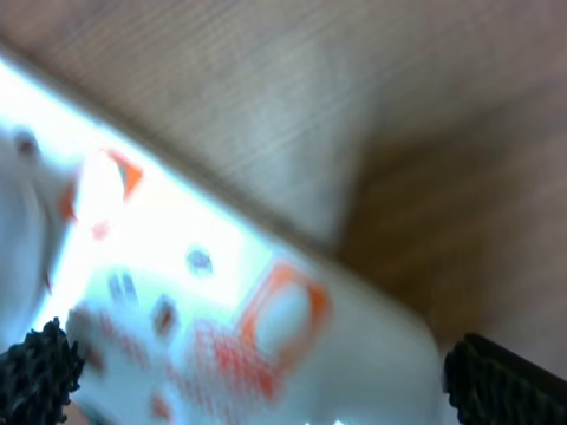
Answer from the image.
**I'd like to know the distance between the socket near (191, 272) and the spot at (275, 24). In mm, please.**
approx 69 millimeters

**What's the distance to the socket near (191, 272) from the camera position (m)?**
About 0.090 meters from the camera.

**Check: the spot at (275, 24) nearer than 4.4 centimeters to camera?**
No.

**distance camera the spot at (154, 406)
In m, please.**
I'd say 0.096 meters.

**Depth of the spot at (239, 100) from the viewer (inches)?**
The camera is 4.2 inches from the spot at (239, 100).

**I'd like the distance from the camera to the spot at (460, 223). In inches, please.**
Depth: 4.0 inches.

